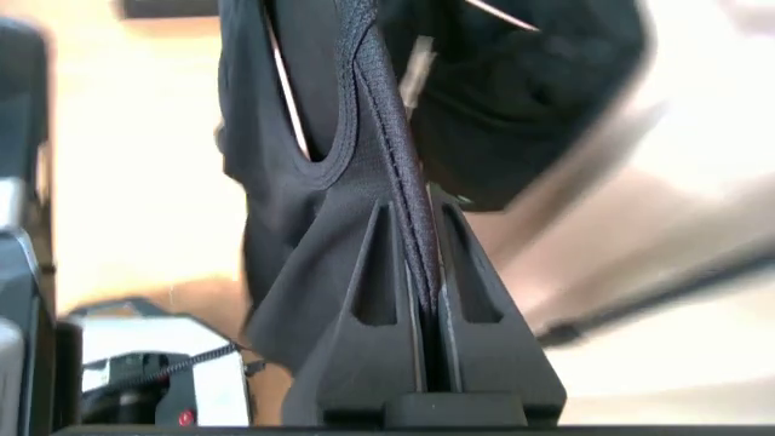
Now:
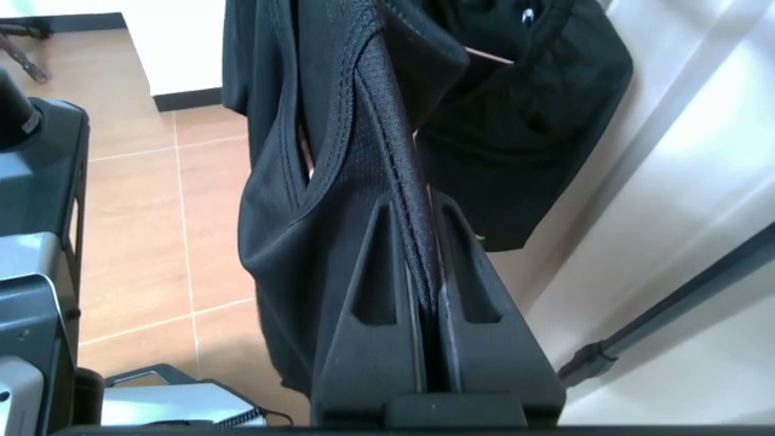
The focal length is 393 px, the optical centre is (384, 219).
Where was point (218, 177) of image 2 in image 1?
[191, 101]
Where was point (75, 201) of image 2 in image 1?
[41, 144]
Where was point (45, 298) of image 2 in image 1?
[15, 255]
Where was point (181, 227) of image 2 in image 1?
[151, 153]
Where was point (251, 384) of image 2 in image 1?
[226, 318]
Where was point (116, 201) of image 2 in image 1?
[78, 120]
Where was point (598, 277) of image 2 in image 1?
[574, 247]
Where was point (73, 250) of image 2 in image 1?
[42, 198]
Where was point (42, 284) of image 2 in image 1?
[11, 240]
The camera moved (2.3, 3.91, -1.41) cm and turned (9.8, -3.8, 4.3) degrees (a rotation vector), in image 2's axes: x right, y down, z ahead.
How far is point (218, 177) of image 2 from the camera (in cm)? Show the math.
Same point in image 1: (191, 101)
Lens distortion: small
With the camera's turn undone = (191, 101) rotated by (-9.8, 3.8, -4.3) degrees = (223, 186)
Parallax in y = 186 - 177 = 9 px, too small to triangulate
Depth ≈ 160.8 cm
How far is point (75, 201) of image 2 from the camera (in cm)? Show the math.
Same point in image 1: (41, 144)
Lens distortion: small
With the camera's turn undone = (41, 144) rotated by (-9.8, 3.8, -4.3) degrees = (86, 237)
Parallax in y = 237 - 201 = 36 px
Pixels from centre = 237 - 219 = 18 px
Depth = (focal length · move down - pixels from centre · move ahead) / parallax = (393 · 3.91 - 18 · (-1.41)) / 36 = (1536.63 - (-25.38)) / 36 = 1562.01 / 36 = 43.4 cm
